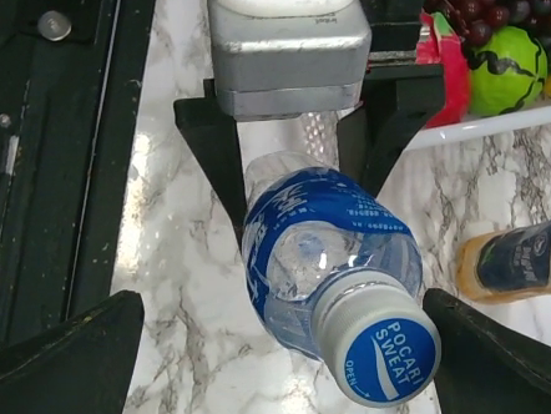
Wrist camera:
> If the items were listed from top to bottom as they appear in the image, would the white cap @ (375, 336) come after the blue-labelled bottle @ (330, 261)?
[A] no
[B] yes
[B] yes
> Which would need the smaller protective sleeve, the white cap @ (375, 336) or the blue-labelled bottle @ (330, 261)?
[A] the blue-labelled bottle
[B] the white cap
[B] the white cap
